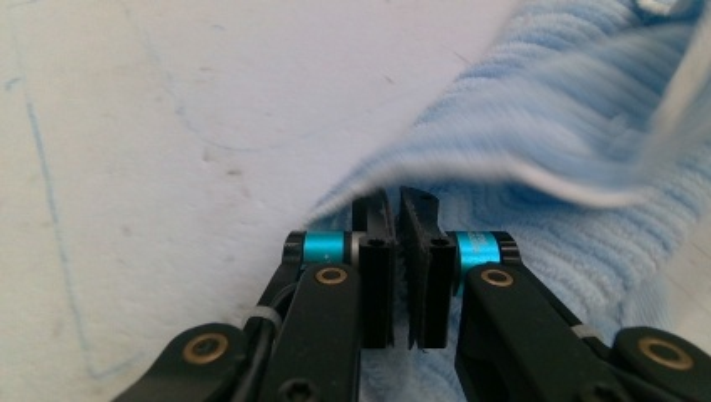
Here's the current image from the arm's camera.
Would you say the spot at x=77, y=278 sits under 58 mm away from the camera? no
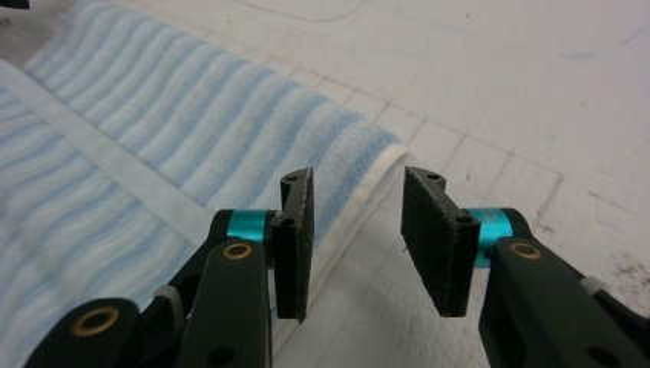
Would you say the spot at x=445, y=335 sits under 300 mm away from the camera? yes
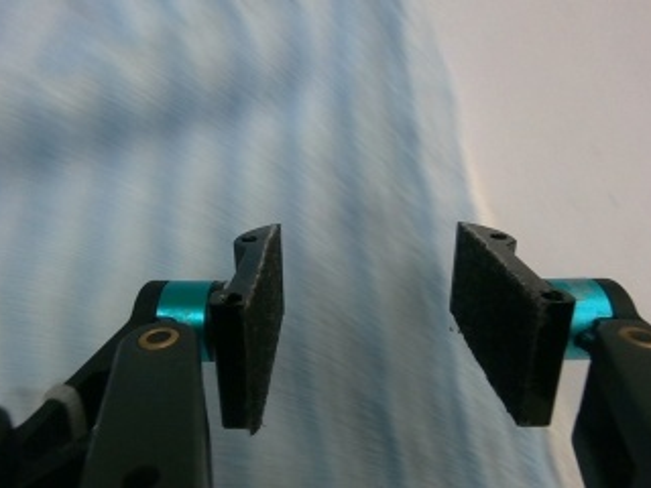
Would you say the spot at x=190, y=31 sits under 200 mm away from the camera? yes
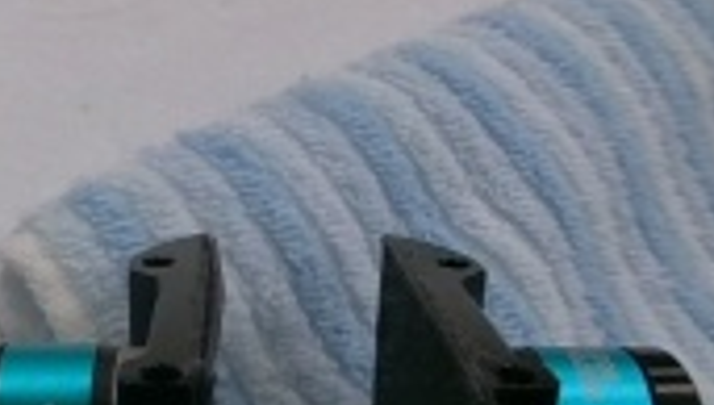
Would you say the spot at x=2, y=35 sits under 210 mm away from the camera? yes
